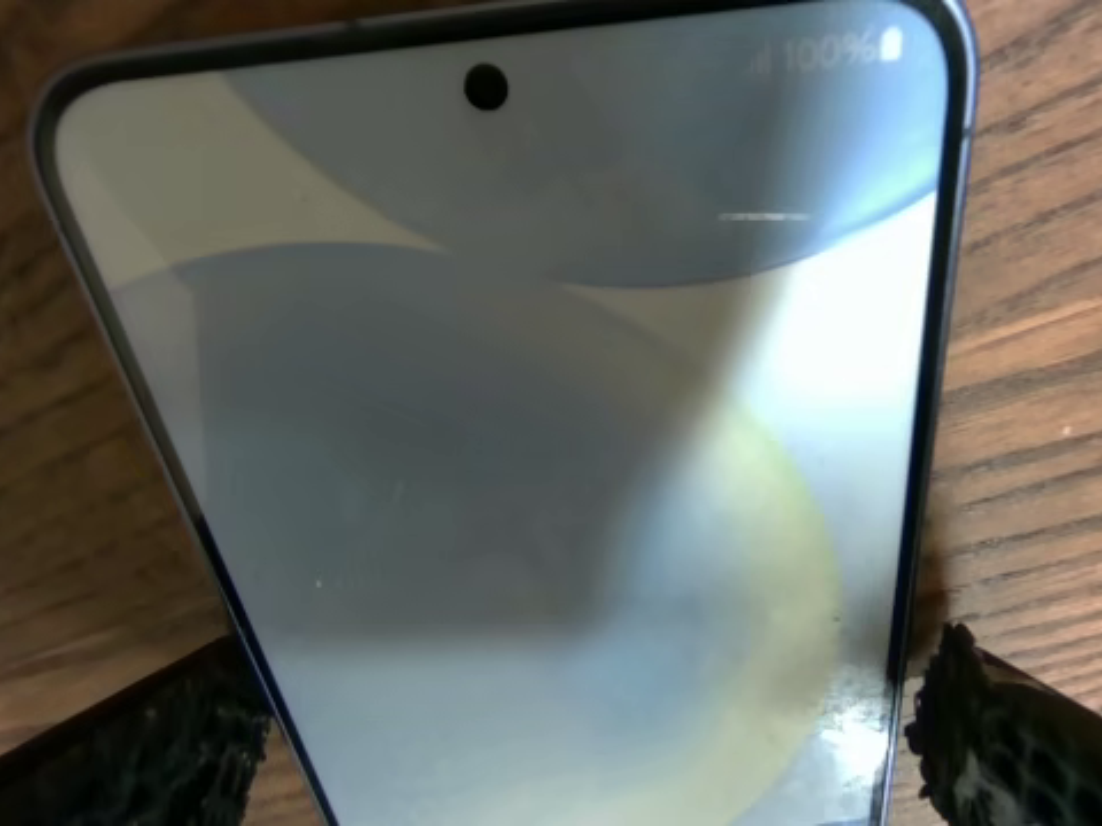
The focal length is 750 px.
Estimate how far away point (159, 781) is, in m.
0.08
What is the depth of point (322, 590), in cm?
8.4
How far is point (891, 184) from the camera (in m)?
0.07
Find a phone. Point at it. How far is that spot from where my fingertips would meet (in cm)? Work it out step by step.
Where the fingertips would meet: pixel (598, 678), depth ≈ 9.5 cm
Phone: pixel (515, 253), depth ≈ 6.7 cm
Forward = object depth − fingertip depth = 6.7 − 9.5 = -2.8 cm
Right of the fingertips ≈ -0.7 cm
Down from the fingertips ≈ -4.8 cm
Straight-line distance = √(forward² + right² + down²) = √((-2.8)² + (-0.7)² + (-4.8)²) = 5.6 cm
